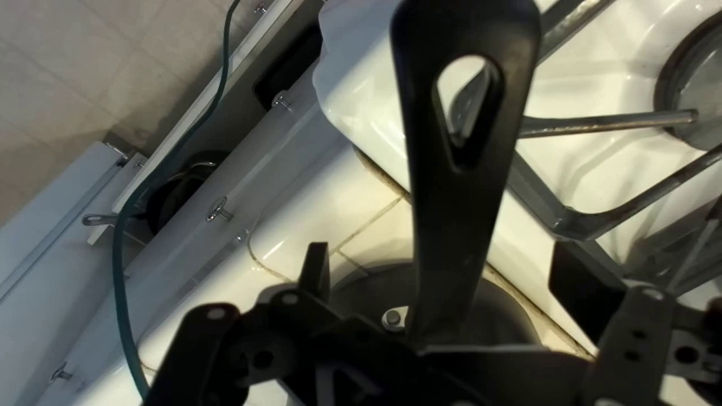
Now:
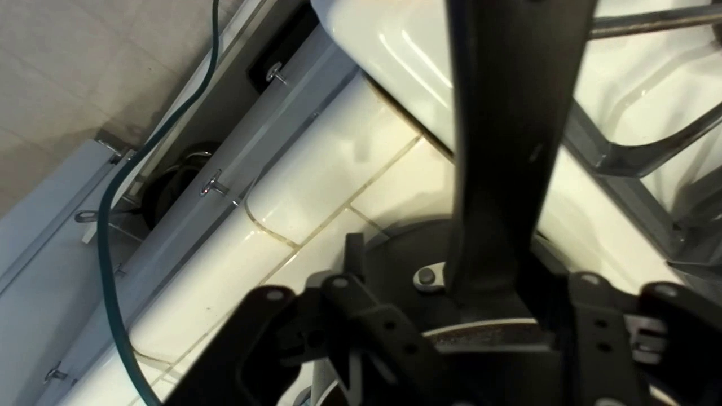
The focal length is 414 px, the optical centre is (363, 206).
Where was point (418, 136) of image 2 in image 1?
[399, 198]
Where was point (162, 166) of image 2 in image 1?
[167, 173]
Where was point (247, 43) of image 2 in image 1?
[255, 61]
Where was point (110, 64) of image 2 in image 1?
[122, 70]
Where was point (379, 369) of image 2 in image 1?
on the gripper
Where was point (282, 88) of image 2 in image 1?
[286, 114]
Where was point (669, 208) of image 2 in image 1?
[622, 260]
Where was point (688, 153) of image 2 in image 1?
[638, 216]
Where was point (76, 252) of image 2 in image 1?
[81, 253]
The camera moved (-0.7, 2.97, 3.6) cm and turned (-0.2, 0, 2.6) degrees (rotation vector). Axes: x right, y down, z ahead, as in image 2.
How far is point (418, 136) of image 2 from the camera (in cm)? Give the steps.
In image 1: (399, 198)
Lens distortion: small
Corrected for the turn = (399, 198) rotated by (0.2, 0, -2.6) degrees = (399, 195)
Disparity in y = 195 − 136 = 59 px
Pixels from centre = 195 − 206 = -11 px
Depth = (focal length × move down − pixels from centre × move ahead) / disparity = (414 × 2.97 − (-11) × 3.6) / 59 = (1229.58 − (-39.6)) / 59 = 1269.18 / 59 = 21.5 cm
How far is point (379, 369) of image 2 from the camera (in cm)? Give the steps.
In image 1: it moves with the camera, so can't triangulate
Estimated depth ≈ 8.7 cm
